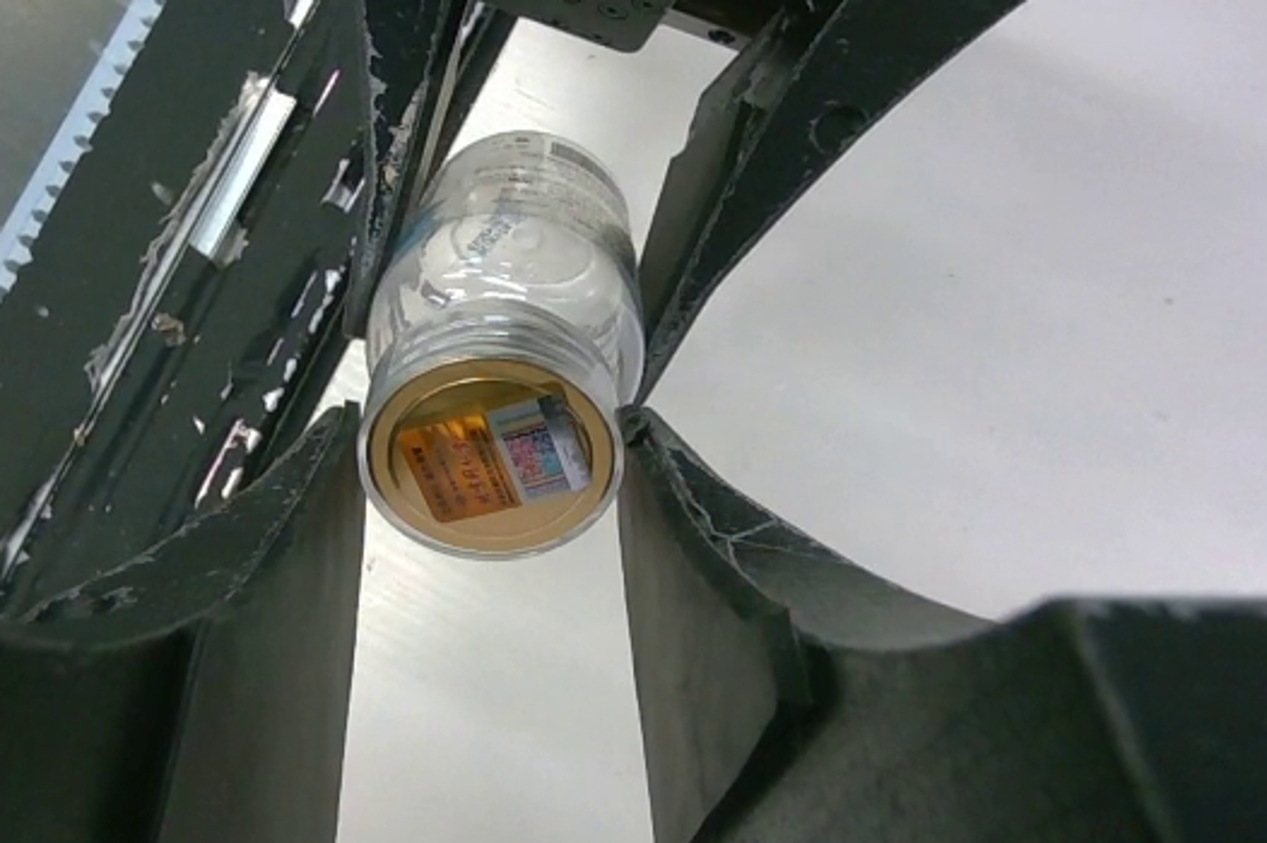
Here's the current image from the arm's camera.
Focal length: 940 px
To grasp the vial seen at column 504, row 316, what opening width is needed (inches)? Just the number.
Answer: 1.9
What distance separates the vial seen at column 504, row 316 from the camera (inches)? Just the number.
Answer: 5.6
